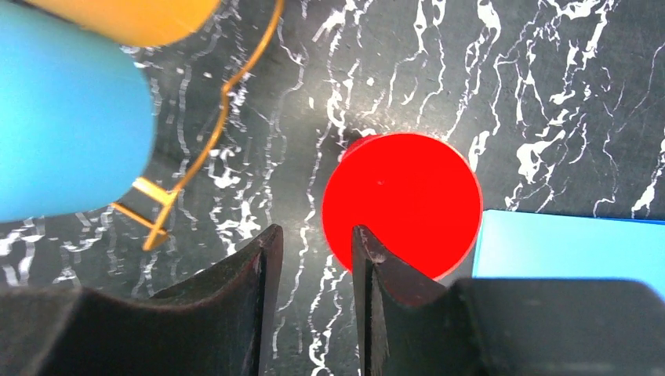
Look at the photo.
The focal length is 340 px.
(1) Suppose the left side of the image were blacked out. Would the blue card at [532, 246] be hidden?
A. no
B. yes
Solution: A.
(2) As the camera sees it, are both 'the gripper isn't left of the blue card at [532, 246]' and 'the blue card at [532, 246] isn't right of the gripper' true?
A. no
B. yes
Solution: A.
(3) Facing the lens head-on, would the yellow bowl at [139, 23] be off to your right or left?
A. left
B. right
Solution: B.
